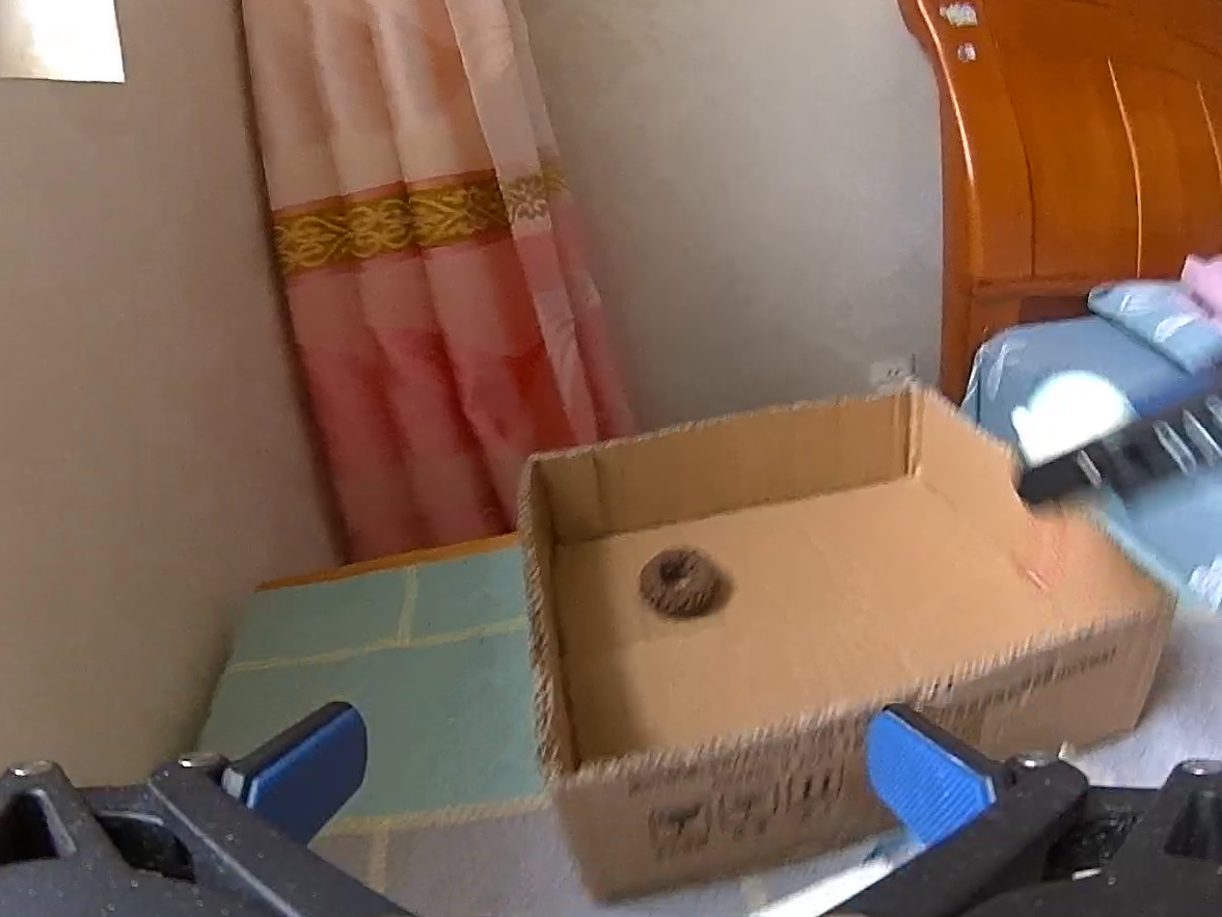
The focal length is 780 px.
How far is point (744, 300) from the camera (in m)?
1.19
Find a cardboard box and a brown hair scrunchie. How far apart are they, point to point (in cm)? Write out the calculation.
Cardboard box: at (877, 548), depth: about 42.3 cm
Brown hair scrunchie: at (681, 582), depth: about 39.5 cm
Gap across the image: about 11.6 cm
Depth gap = 42.3 - 39.5 = 2.8 cm
Total distance = sqrt(gap across the image^2 + depth gap^2) = sqrt(11.6^2 + 2.8^2) = 11.9 cm
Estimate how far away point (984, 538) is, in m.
0.41
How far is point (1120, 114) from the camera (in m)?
0.96
